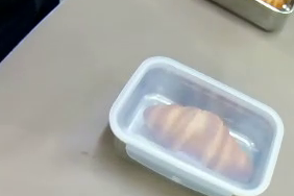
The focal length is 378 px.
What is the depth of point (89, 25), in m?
0.54
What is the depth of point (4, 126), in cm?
41.8
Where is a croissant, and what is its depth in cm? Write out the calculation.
Position in the image: (194, 136)
Edge pixels: (147, 108), (253, 163)
Size in the image = sqrt((253 - 147)**2 + (163 - 108)**2) = 119 px
True size ~ 14.9 cm
Depth = focal length * true size / size in the image = 378 * 14.9 / 119 = 47.3 cm
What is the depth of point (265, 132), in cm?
47.2
